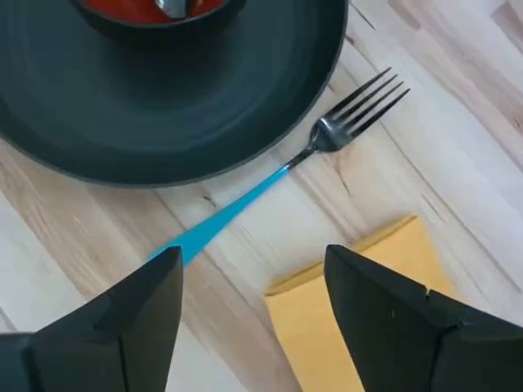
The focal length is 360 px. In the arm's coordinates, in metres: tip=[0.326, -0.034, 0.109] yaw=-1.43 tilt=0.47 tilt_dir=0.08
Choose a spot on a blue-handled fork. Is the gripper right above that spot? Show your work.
Blue-handled fork: pixel (246, 207)
Going straight down, the gripper lands at: (231, 247)
Offset right in the picture ≈ 0.010 m
Offset up in the picture ≈ 0.027 m
Picture right, in the arm's axes = (cos(yaw), sin(yaw)) = (cos(-1.43), sin(-1.43)) = (0.140, -0.990)
Picture up, in the arm's axes = (-sin(yaw), cos(yaw)) = (0.990, 0.140)
Move = offset right × picture right + offset up × picture up = 0.010 × (0.140, -0.990) + 0.027 × (0.990, 0.140) = (0.028, -0.006) m
Target = tip + move = (0.326, -0.034) + (0.028, -0.006) = (0.354, -0.040) m
Distance to move = √(0.028² + (-0.006)²) = 0.029 m
Lined up (within 0.02 m)? 0.029 ≥ 0.02, so no
